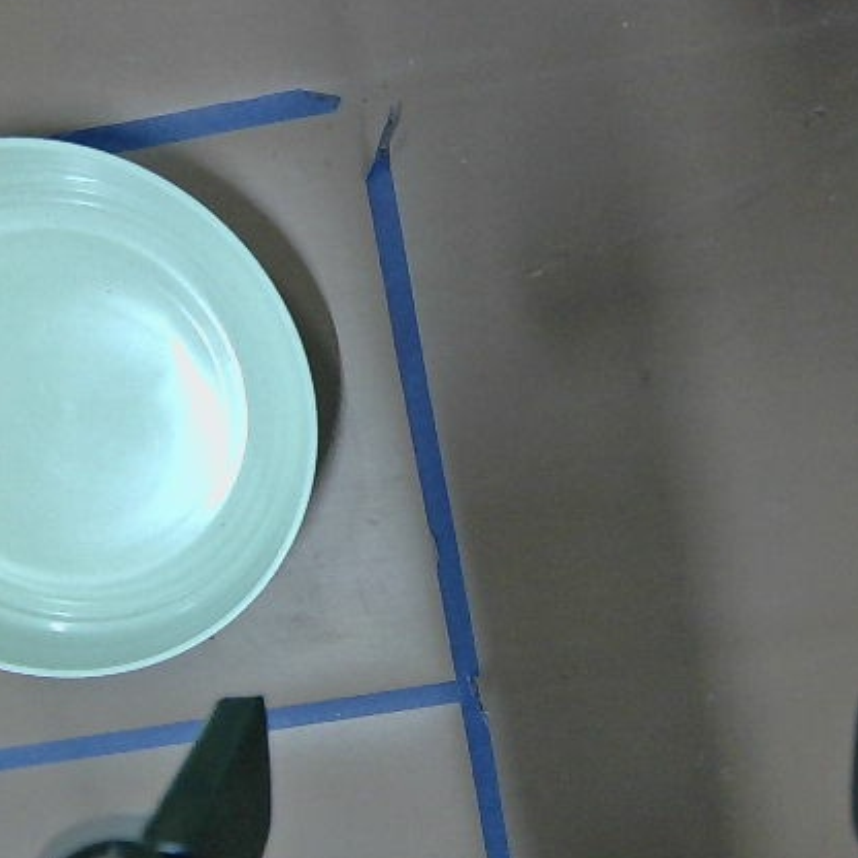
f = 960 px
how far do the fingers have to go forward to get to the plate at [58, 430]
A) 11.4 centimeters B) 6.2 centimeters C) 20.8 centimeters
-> C
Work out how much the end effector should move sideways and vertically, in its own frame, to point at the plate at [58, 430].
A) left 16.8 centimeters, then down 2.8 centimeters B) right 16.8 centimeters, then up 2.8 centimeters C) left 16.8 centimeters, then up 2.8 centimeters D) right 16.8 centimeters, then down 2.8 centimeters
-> C
